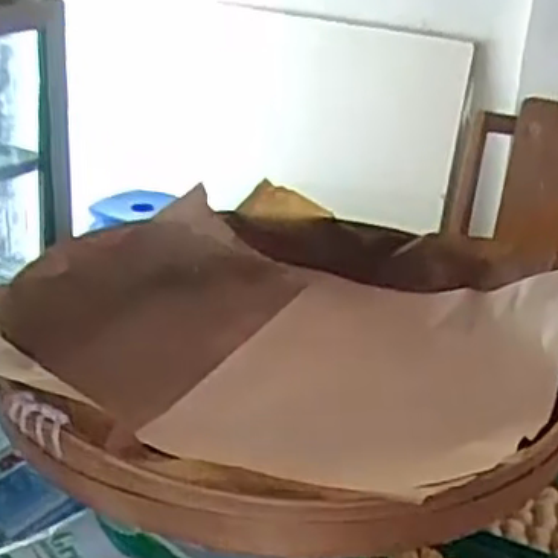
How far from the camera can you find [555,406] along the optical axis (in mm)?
693

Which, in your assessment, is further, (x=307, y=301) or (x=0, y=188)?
(x=0, y=188)

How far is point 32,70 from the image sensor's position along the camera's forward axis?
4.429 feet

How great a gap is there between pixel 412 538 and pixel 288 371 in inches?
9.00

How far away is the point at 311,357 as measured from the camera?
786 mm

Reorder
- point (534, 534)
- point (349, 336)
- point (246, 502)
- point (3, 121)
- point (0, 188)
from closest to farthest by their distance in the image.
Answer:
1. point (246, 502)
2. point (534, 534)
3. point (349, 336)
4. point (0, 188)
5. point (3, 121)

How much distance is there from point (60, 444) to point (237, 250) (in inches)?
16.63

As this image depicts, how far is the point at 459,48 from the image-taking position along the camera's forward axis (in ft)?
6.918

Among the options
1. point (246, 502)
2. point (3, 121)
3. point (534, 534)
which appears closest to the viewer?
point (246, 502)

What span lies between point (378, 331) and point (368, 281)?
0.386ft

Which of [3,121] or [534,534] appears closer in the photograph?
[534,534]

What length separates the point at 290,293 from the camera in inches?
36.34

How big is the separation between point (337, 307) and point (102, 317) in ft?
0.742

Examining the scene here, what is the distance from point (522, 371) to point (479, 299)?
12.4cm

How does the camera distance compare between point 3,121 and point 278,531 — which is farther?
point 3,121

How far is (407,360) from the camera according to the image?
80.1 cm

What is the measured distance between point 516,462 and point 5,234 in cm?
90.7

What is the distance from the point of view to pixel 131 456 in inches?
22.49

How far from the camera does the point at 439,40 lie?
212.6 cm

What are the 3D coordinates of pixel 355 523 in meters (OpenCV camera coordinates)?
(0.046, 0.147, 0.552)

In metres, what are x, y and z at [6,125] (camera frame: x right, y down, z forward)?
(-0.427, -0.240, 1.451)

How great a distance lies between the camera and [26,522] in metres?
0.743

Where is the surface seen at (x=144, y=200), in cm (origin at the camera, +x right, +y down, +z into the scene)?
(-33.8, -19.6, 232.3)
